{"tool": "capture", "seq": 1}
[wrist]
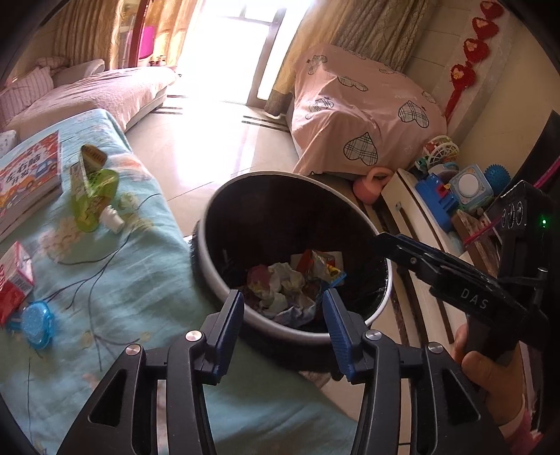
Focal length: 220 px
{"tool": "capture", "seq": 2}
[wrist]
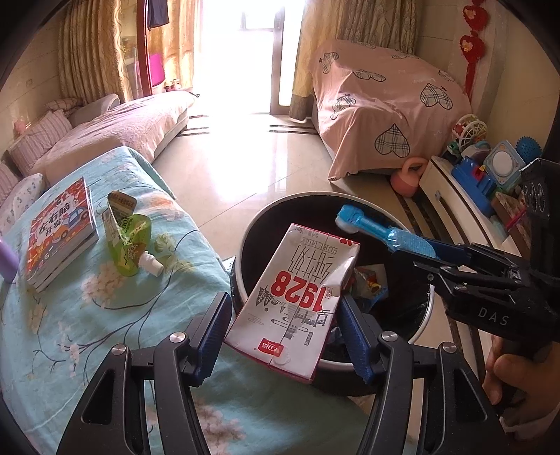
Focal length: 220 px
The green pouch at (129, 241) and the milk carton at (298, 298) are 193mm apart.
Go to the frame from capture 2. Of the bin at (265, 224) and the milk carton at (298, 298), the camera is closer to the milk carton.
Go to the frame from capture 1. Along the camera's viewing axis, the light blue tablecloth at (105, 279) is 131mm out.
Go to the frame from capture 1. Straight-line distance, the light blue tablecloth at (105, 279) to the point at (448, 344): 943mm.
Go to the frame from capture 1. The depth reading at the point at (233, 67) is 2022mm.
